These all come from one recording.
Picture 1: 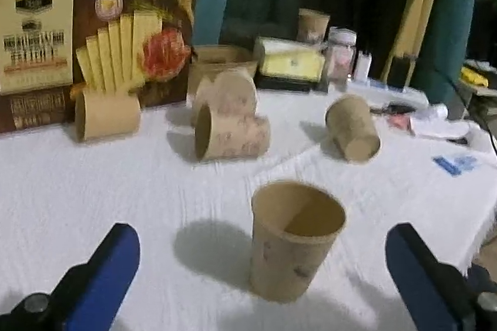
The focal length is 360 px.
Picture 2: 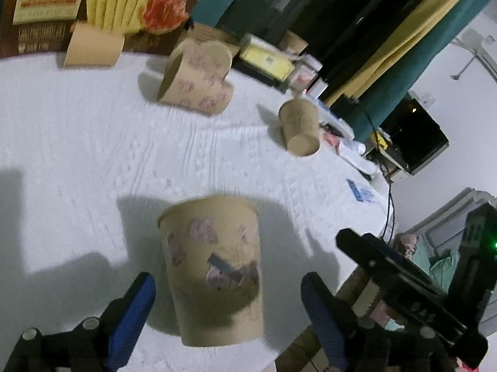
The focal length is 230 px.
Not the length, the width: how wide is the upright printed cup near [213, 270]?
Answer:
2.3 inches
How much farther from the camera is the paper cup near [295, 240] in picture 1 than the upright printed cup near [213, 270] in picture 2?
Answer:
4.3 inches
